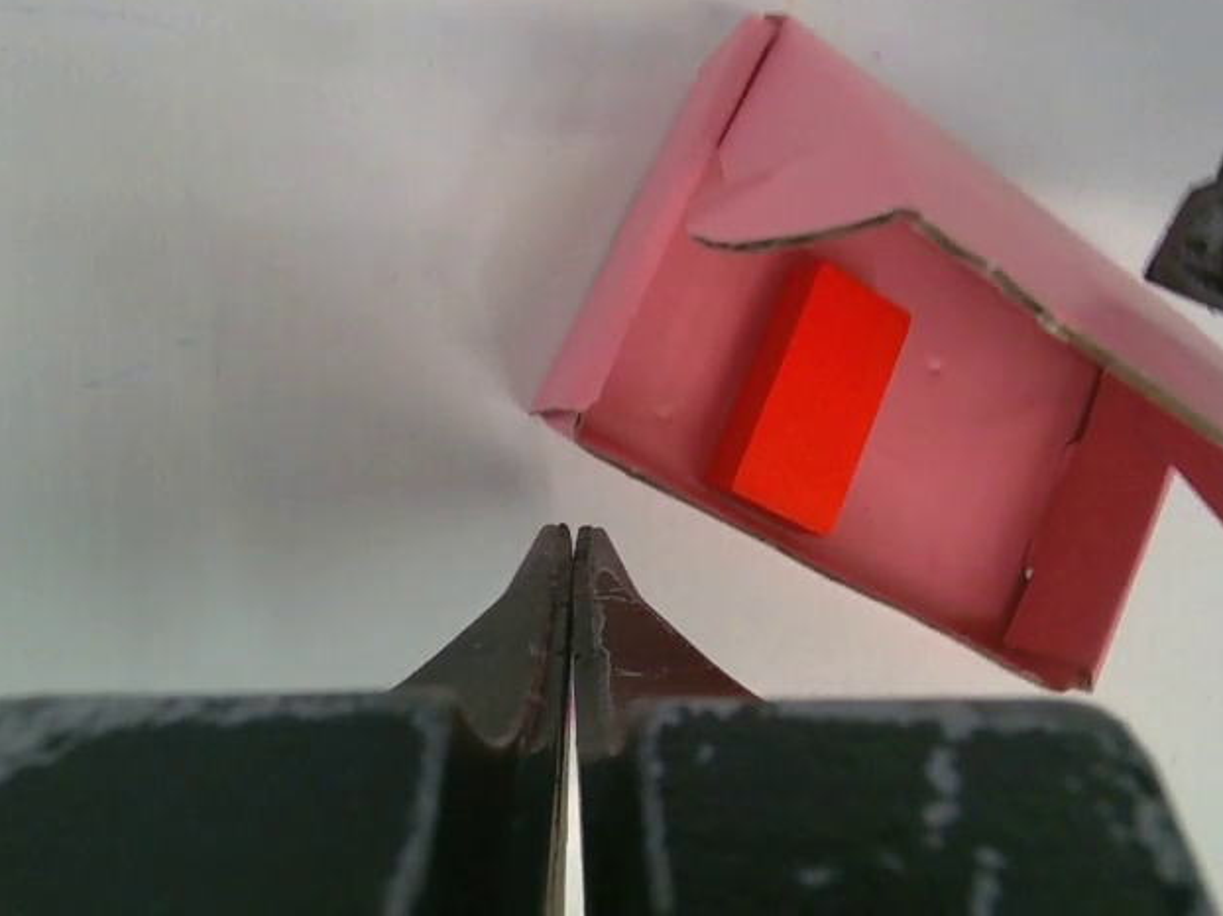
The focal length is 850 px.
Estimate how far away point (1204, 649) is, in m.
0.217
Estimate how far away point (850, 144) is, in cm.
12.3
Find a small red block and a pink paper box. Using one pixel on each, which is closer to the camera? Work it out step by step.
Small red block: pixel (824, 364), depth ≈ 16.5 cm
Pink paper box: pixel (1066, 394), depth ≈ 19.0 cm
Depths: 16.5 < 19.0
Answer: small red block
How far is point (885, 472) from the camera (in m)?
0.180
